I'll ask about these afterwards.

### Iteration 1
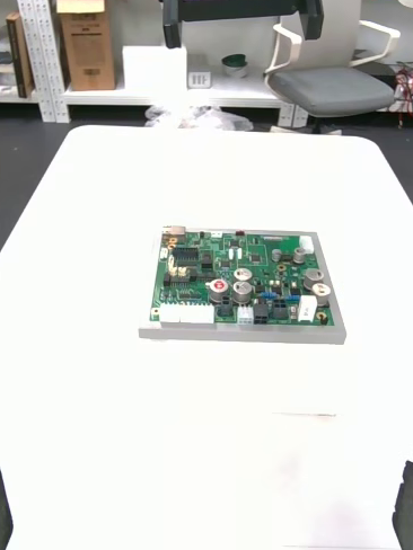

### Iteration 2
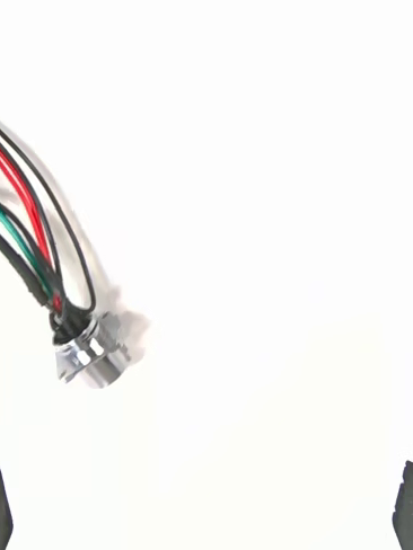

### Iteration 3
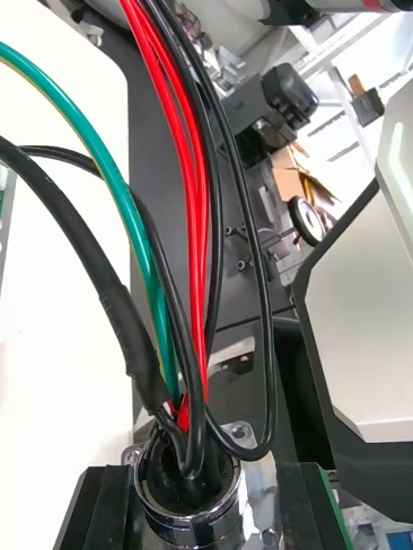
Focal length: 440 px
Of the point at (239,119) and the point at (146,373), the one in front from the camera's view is the point at (146,373).
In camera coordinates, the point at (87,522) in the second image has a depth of 22.9 cm.
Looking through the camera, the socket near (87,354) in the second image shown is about 18.7 cm away.
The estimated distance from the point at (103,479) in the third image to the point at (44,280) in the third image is 51.6 cm.
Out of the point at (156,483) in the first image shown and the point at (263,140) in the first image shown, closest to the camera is the point at (156,483) in the first image shown.
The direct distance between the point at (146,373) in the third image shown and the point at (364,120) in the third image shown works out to 351.6 cm.
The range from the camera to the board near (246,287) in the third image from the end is 43.6 cm.
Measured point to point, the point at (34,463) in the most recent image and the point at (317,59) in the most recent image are 314.3 cm apart.
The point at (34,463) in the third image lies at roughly 46.5 cm from the camera.
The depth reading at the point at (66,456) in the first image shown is 46.1 cm.
